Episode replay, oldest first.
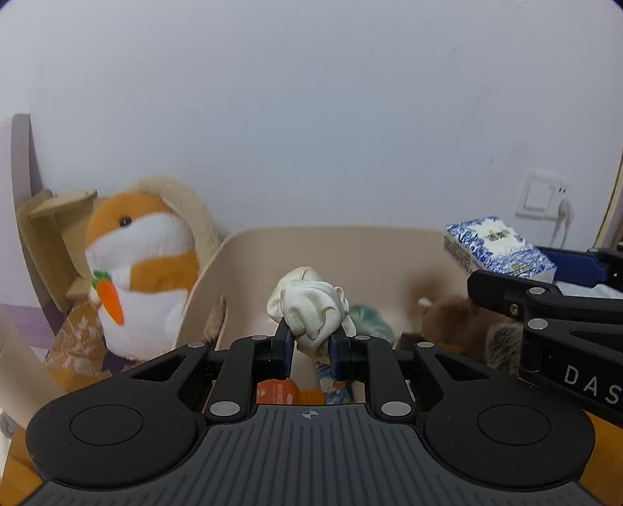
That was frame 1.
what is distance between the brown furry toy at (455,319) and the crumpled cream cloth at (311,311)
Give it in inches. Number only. 6.1
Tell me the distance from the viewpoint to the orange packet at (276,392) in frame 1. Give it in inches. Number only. 8.1
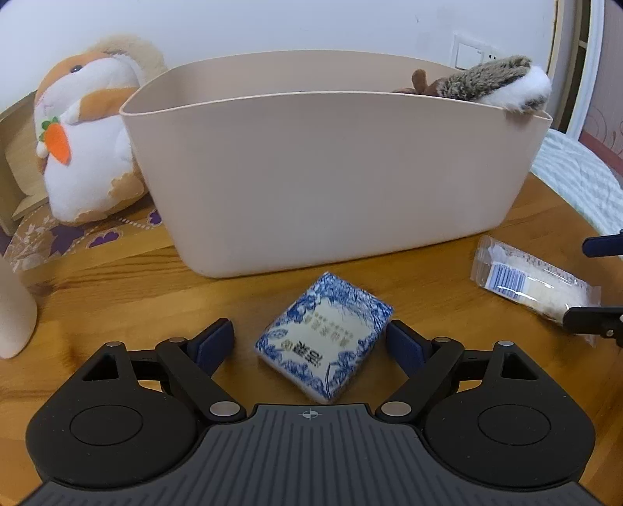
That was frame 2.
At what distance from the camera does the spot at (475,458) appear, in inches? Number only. 1.6
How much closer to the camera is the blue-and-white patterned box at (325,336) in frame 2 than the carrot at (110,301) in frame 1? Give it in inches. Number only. 2.7
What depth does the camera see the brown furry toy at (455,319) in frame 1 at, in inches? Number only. 8.6
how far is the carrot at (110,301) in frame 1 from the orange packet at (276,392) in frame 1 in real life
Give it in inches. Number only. 6.4
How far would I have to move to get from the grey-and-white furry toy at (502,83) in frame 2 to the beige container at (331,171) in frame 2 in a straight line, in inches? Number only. 4.5
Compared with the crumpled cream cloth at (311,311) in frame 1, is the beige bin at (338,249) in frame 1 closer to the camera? No.
